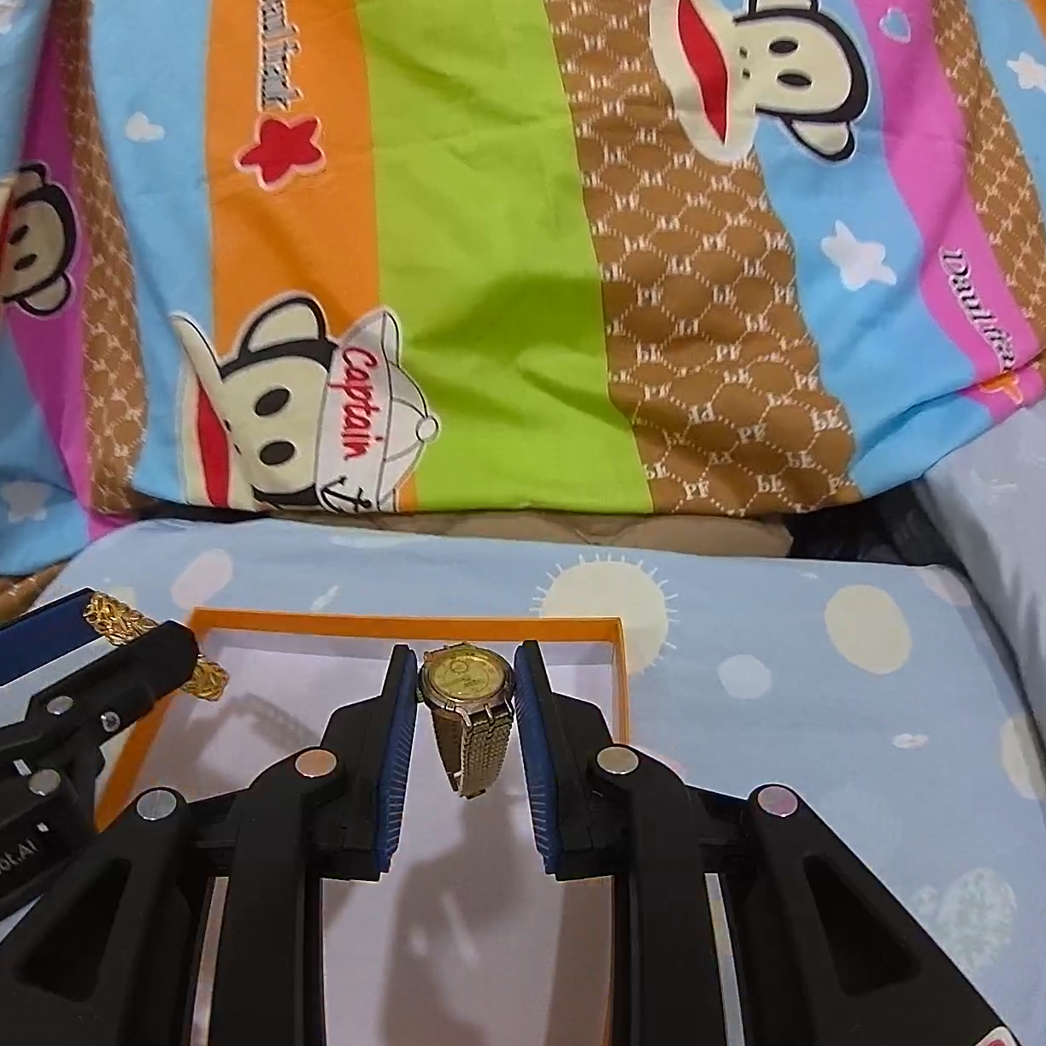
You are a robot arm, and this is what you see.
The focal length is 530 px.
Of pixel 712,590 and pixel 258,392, pixel 712,590 is lower.
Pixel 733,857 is twelve centimetres above the bed.
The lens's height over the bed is twenty centimetres.
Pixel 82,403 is seven centimetres above the bed.
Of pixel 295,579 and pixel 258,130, pixel 258,130 is higher.
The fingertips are nine centimetres off the bed.
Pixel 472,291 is ten centimetres above the bed.
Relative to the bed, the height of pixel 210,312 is twelve centimetres.
